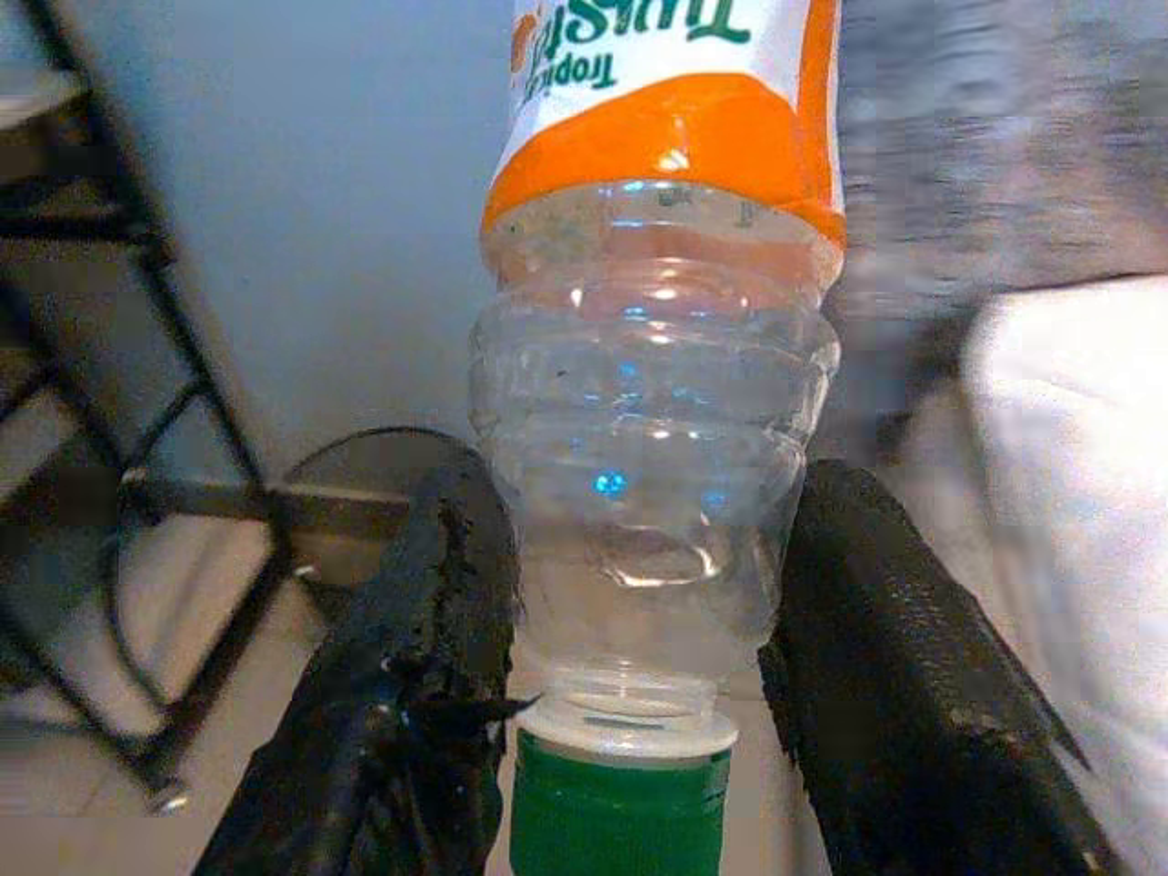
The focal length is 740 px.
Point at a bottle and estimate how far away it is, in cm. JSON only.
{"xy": [654, 365], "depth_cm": 7.8}
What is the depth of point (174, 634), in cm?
93.6
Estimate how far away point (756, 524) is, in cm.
8.2
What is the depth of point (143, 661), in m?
0.91
